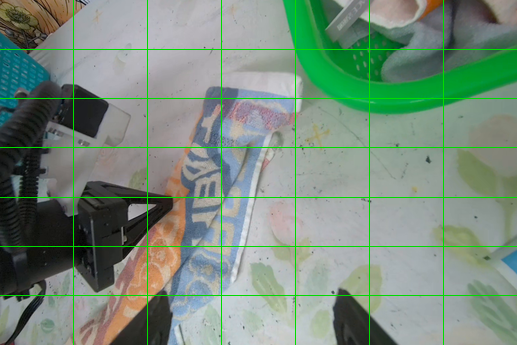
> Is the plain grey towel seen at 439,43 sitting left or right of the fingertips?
right
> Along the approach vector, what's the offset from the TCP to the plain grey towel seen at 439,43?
5.3 in
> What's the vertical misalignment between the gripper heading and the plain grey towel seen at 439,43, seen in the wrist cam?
3.7 in up
